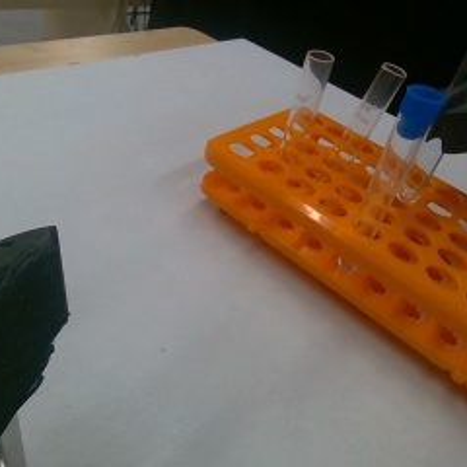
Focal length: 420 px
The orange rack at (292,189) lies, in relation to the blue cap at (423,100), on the left side of it in the image.
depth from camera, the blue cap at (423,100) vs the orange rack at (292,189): closer
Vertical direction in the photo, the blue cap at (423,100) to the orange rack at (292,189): down.
